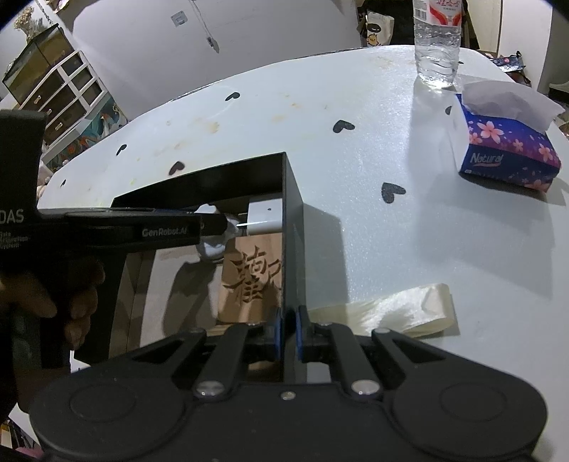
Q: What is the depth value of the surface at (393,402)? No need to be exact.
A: roughly 46 mm
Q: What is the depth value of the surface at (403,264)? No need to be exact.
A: roughly 204 mm
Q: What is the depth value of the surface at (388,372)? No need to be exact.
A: roughly 68 mm
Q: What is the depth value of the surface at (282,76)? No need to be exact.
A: roughly 393 mm
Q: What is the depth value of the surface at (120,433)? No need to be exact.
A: roughly 33 mm
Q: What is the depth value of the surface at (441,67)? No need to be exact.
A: roughly 266 mm
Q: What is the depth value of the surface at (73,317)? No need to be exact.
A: roughly 135 mm
